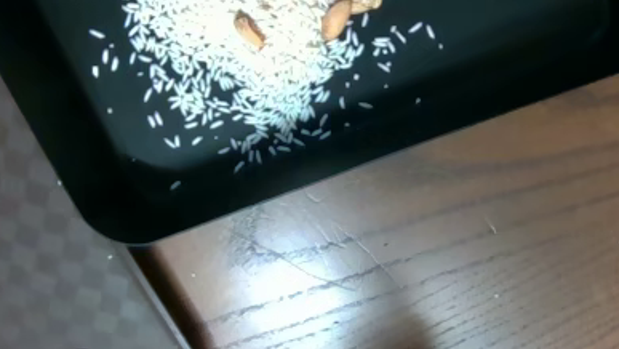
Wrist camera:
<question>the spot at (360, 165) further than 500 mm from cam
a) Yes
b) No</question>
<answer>b) No</answer>
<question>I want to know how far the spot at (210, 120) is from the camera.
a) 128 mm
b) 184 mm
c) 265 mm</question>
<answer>c) 265 mm</answer>
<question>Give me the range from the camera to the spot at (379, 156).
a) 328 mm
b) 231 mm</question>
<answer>b) 231 mm</answer>
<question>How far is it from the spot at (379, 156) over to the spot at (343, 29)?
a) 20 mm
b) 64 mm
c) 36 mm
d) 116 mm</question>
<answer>b) 64 mm</answer>
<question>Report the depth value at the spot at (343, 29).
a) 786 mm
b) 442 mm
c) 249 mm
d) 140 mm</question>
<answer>c) 249 mm</answer>
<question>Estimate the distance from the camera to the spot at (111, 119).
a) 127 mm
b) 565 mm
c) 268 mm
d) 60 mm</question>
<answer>c) 268 mm</answer>
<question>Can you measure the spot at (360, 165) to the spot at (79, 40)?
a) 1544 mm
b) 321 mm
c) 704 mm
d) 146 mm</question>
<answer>d) 146 mm</answer>
